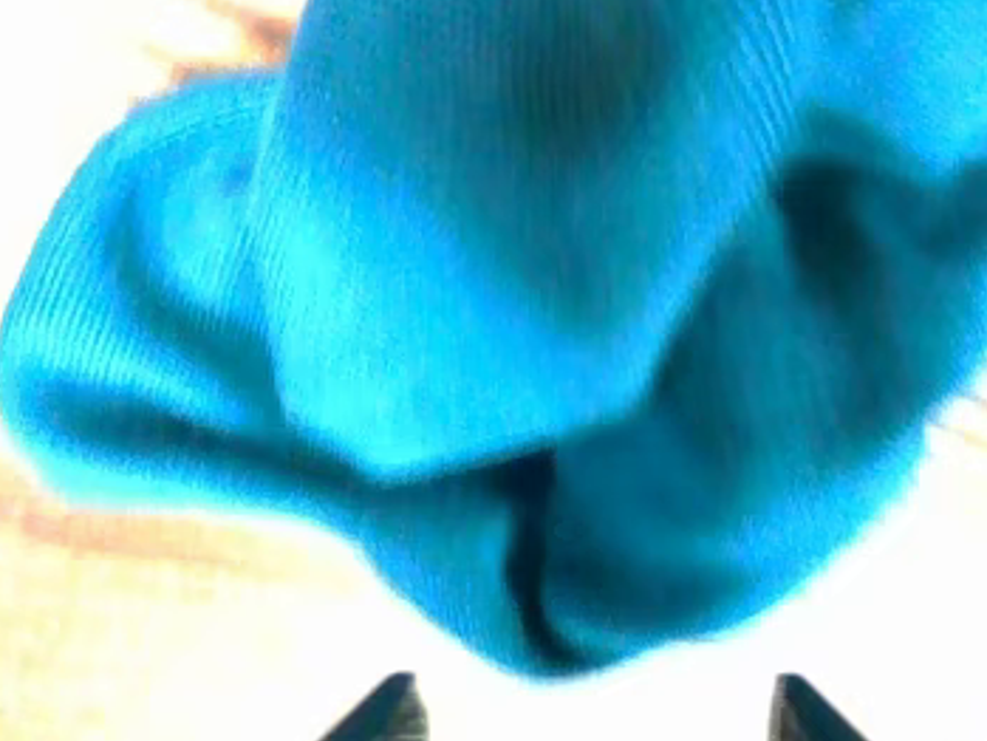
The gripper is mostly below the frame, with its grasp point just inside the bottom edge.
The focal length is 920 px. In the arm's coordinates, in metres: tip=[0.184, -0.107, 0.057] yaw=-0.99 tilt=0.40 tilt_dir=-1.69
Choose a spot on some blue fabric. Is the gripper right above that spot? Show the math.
Blue fabric: at (844, 49)
Where the gripper would land: (505, 454)
Error right in the image ≈ 0.060 m
Error up in the image ≈ 0.037 m
Image right, in the arm's axes = (cos(yaw), sin(yaw)) = (cos(-0.99), sin(-0.99)) = (0.549, -0.836)
Image up, in the arm's axes = (-sin(yaw), cos(yaw)) = (0.836, 0.549)
Move = error right × image right + error up × image up = 0.060 × (0.549, -0.836) + 0.037 × (0.836, 0.549) = (0.064, -0.030) m
New position = tip + move = (0.184, -0.107) + (0.064, -0.030) = (0.248, -0.137) m
Length of the move = √(0.064² + (-0.030)²) = 0.071 m
Lined up (within 0.02 m)? 0.071 ≥ 0.02, so no
